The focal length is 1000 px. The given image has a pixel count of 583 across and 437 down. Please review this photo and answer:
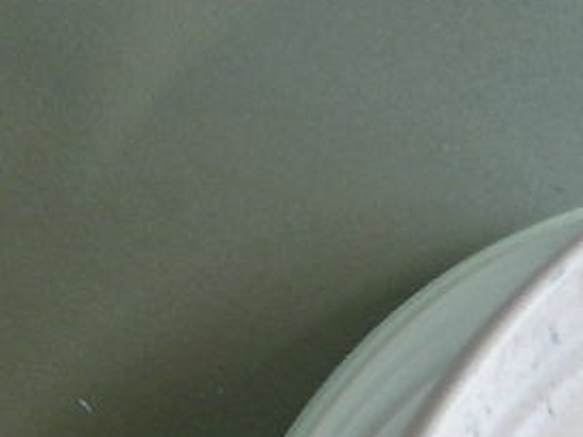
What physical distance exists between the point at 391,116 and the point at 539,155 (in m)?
0.040

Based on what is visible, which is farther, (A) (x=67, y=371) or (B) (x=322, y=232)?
(B) (x=322, y=232)

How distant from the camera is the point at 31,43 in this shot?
0.636 feet

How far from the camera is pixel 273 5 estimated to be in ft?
0.700

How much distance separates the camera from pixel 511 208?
0.782 feet

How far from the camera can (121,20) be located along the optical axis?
0.659ft

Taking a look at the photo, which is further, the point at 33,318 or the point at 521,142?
the point at 521,142

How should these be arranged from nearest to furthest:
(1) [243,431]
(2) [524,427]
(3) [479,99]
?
(2) [524,427] < (1) [243,431] < (3) [479,99]

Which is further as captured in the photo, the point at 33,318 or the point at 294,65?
the point at 294,65

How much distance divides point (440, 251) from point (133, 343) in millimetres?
74

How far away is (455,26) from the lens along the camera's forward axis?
23.0 cm

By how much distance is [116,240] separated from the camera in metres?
0.201

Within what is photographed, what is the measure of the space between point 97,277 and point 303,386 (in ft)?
0.172

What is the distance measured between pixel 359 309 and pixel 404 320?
16 mm

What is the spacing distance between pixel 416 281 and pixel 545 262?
0.044m

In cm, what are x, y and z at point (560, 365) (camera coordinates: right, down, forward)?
(5.1, 2.8, 19.3)

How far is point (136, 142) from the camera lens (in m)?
0.202

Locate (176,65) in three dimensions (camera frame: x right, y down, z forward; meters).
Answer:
(-0.023, -0.031, 0.206)

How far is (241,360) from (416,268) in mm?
46

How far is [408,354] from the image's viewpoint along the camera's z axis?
0.667 feet

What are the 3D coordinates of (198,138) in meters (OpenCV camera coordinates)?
(-0.019, -0.016, 0.207)

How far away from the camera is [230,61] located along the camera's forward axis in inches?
8.26

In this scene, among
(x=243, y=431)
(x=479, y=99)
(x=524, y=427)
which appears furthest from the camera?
(x=479, y=99)
